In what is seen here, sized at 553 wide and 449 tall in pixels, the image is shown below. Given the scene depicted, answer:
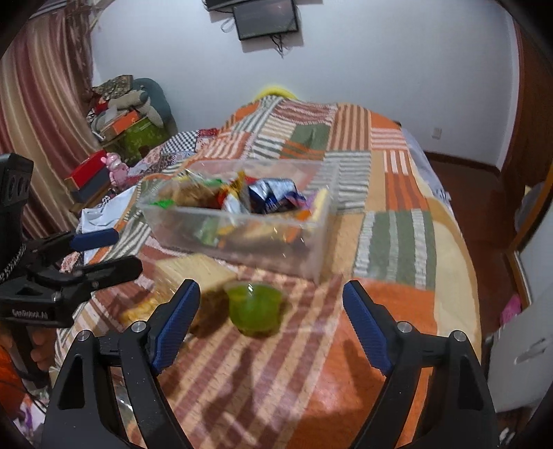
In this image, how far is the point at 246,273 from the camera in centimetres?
24.0

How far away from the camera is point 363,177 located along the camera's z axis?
408mm

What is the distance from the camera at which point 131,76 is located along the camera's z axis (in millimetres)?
1226

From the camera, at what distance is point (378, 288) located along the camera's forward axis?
0.194m

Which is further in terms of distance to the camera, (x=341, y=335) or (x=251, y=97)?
(x=251, y=97)

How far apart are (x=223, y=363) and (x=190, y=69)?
180.1 centimetres

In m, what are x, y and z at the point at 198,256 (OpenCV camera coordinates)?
(-0.078, 0.029, 0.223)

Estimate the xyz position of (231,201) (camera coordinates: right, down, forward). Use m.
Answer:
(-0.045, -0.032, 0.243)

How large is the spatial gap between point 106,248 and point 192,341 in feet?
1.052

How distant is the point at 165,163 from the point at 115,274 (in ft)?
3.432

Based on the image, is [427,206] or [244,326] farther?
[427,206]

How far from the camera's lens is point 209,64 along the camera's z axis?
1.181 m

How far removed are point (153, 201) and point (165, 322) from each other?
0.246 metres

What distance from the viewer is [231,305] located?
7.15 inches

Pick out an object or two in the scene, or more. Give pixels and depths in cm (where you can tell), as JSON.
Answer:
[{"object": "green jelly cup", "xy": [254, 307], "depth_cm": 17.4}, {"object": "wrapped sandwich", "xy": [204, 273], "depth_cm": 19.7}, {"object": "clear plastic bin", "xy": [321, 241]}, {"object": "pink toy", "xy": [118, 169], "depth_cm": 89.8}, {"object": "patchwork quilt", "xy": [394, 227], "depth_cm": 23.6}]

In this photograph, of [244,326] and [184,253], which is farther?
[184,253]

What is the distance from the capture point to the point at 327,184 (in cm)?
30.9

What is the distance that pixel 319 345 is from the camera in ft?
0.546
